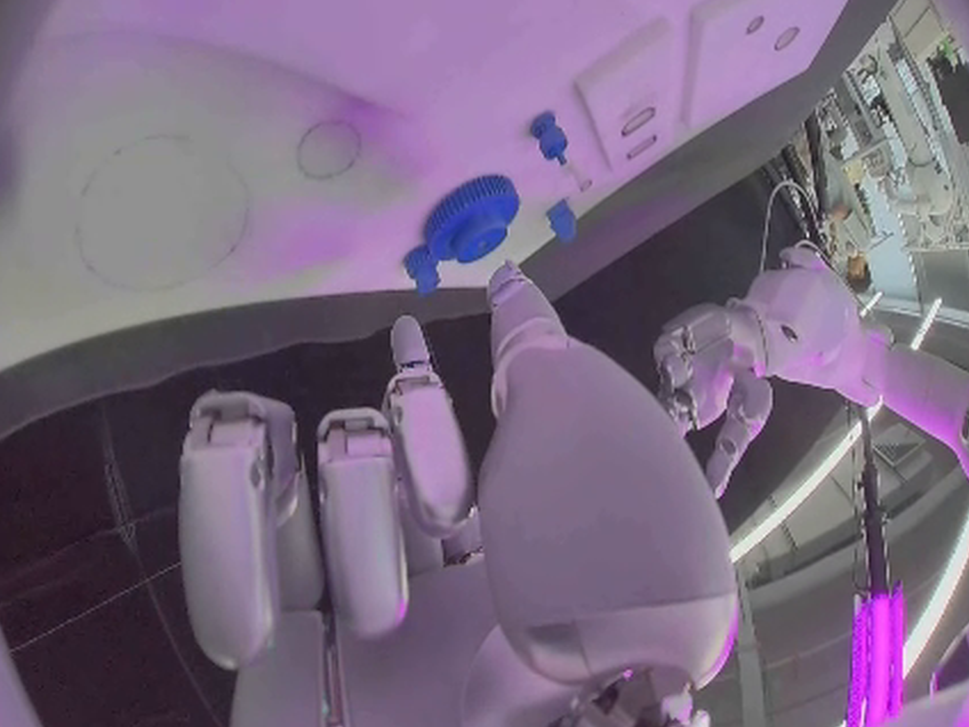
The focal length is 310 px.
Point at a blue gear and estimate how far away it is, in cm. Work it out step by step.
Location: (471, 220)
Edge pixels: (430, 249), (516, 192)
Size in pixels = sqrt((516 - 430)**2 + (249 - 192)**2) = 103 px
Actual size ~ 5.6 cm
Distance from the camera = focal length * actual size / size in pixels = 310 * 5.6 / 103 = 16.9 cm
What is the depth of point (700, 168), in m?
0.30
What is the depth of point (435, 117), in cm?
10.1
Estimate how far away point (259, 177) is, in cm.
7.6
